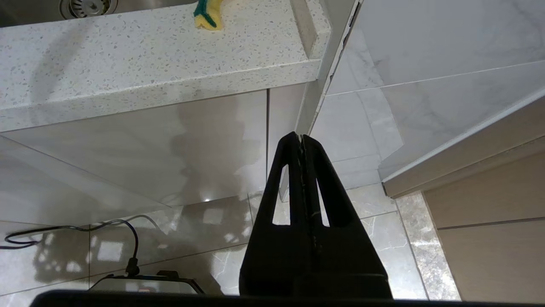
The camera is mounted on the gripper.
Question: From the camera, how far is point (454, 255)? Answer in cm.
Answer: Approximately 104.8 centimeters.

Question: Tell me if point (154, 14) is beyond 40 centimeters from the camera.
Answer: nope

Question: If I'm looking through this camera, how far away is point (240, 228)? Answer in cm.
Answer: That's 104.0 centimeters.

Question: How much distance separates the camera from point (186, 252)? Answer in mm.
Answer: Approximately 1008 millimeters.

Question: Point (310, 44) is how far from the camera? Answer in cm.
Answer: Looks like 28.4 centimeters.

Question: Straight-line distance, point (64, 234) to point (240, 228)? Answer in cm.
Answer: Best guess: 65.8 centimeters.

